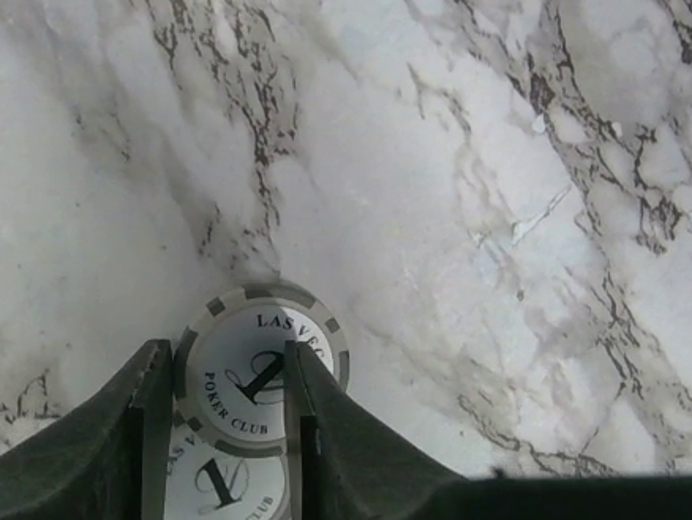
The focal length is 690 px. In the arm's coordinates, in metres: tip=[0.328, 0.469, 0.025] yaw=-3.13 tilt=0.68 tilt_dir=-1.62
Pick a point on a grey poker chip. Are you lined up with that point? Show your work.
Grey poker chip: pixel (264, 315)
Going straight down, the gripper lands at: (232, 351)
Gap right in the picture: about 0.007 m
Gap up in the picture: about 0.008 m
Picture right, in the arm's axes = (cos(yaw), sin(yaw)) = (cos(-3.13), sin(-3.13)) = (-1.000, -0.012)
Picture up, in the arm's axes = (-sin(yaw), cos(yaw)) = (0.012, -1.000)
Move = gap right * picture right + gap up * picture up = 0.007 * (-1.000, -0.012) + 0.008 * (0.012, -1.000) = (-0.007, -0.008) m
Target = tip + move = (0.328, 0.469) + (-0.007, -0.008) = (0.321, 0.461) m
Length of the move = sqrt((-0.007)^2 + (-0.008)^2) = 0.011 m
Lined up (within 0.02 m)? 0.011 < 0.02, so yes
